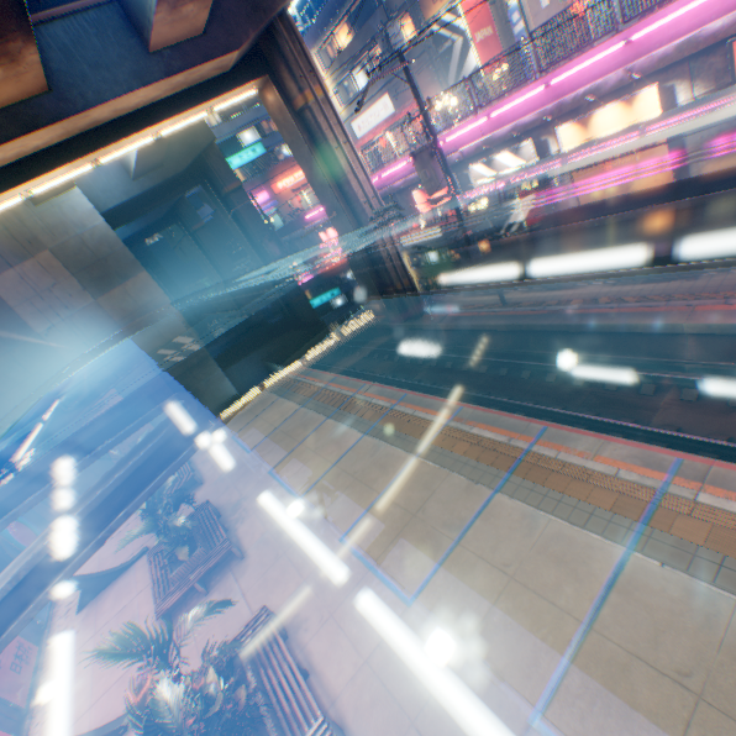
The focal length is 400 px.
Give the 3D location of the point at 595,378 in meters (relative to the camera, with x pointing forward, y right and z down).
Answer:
(12.55, 7.35, 0.35)

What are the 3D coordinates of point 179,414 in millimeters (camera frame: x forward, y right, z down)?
(2867, -1347, 335)

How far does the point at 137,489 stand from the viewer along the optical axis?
2.76 meters

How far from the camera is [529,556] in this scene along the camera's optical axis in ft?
25.5

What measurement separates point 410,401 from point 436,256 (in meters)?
12.7

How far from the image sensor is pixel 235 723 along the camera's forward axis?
258 inches

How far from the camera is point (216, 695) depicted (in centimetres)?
674

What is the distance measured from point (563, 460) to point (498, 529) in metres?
2.31

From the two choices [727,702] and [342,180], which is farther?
[342,180]

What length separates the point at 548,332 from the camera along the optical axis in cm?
1454

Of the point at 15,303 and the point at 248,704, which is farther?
the point at 15,303

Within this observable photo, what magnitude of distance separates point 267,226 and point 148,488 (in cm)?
3033

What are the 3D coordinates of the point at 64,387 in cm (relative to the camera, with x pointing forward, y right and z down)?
(824, -619, 40)

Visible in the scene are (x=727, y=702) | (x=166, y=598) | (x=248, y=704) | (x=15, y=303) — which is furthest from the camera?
(x=15, y=303)

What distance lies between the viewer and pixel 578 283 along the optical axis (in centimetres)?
1530

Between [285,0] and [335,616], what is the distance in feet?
68.2

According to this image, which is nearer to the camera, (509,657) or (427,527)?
(509,657)

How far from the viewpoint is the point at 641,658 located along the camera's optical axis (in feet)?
18.7

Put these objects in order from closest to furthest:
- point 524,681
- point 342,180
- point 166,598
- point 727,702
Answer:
point 727,702, point 524,681, point 166,598, point 342,180

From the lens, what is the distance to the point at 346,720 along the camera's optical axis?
7.12 m

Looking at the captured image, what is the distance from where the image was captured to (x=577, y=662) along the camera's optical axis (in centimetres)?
606

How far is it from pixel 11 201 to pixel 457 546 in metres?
17.4

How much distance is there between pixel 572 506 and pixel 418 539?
358cm
